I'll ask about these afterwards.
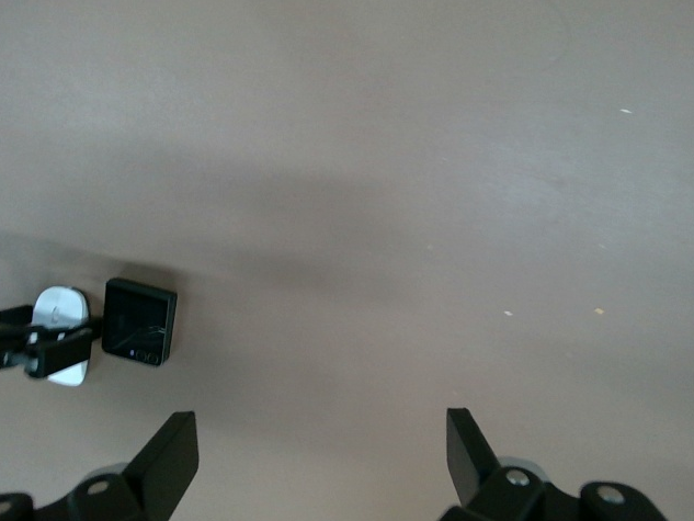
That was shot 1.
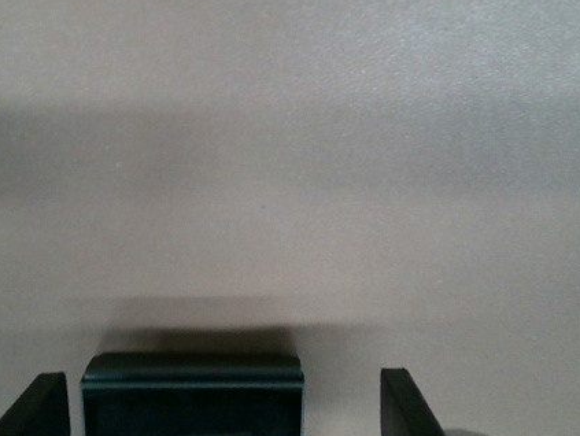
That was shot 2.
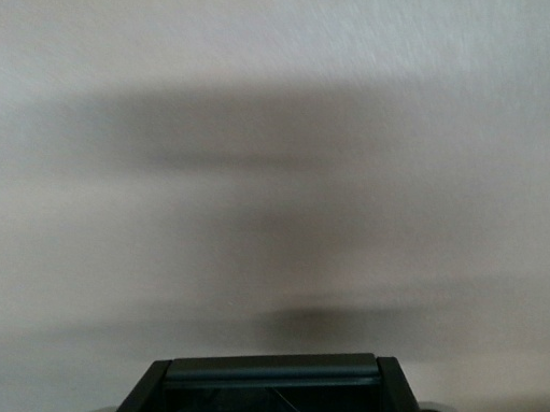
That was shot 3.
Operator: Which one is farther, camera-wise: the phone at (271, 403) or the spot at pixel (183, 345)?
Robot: the spot at pixel (183, 345)
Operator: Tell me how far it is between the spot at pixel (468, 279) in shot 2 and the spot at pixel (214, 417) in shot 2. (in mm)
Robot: 96 millimeters
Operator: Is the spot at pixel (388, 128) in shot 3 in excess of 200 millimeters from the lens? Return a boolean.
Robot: false
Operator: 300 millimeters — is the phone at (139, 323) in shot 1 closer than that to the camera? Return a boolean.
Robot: false
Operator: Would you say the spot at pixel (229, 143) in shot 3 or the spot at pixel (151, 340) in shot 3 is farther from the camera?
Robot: the spot at pixel (151, 340) in shot 3
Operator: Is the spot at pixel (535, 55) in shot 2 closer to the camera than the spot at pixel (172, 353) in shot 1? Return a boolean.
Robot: true
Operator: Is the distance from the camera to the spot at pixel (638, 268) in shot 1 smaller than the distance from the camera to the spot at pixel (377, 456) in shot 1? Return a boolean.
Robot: true
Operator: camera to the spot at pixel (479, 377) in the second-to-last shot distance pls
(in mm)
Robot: 194 millimeters
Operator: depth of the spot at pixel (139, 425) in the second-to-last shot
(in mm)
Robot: 170 millimeters
